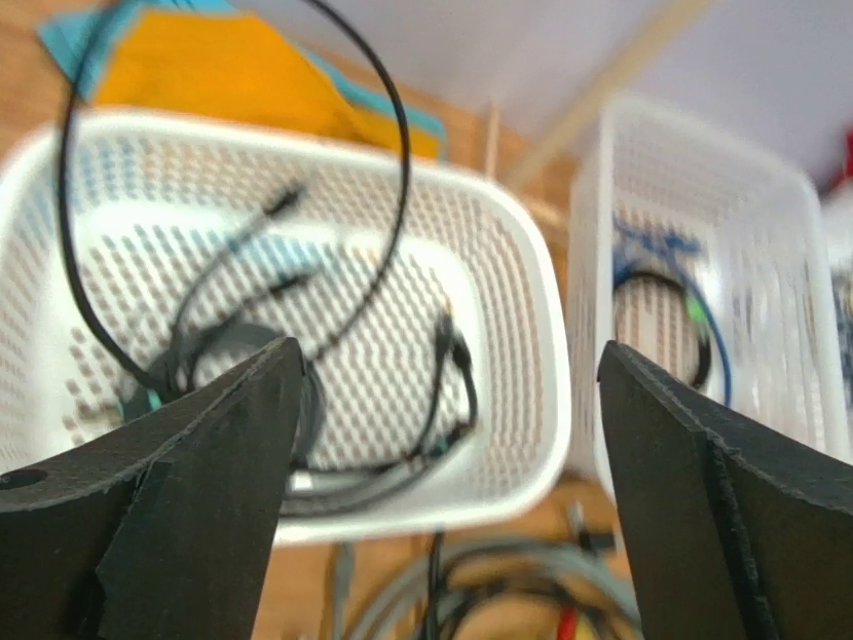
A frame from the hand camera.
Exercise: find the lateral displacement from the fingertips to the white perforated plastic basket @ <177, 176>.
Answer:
17.9 centimetres left
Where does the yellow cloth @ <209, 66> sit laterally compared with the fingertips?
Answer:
18.9 centimetres left
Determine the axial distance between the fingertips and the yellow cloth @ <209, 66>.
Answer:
36.5 centimetres
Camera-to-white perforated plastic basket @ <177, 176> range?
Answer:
42.7 centimetres
